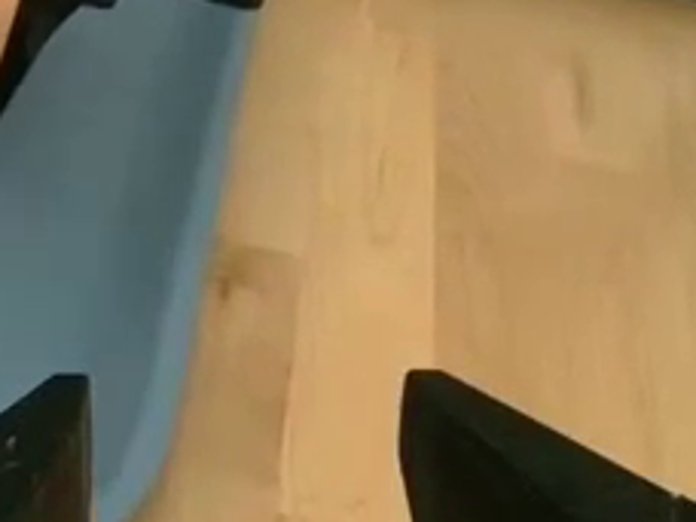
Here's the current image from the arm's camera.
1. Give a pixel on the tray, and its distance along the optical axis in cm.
(87, 276), 32cm
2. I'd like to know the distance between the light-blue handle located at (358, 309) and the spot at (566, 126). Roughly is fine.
I don't see any light-blue handle in this image.
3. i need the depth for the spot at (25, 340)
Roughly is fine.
30cm.
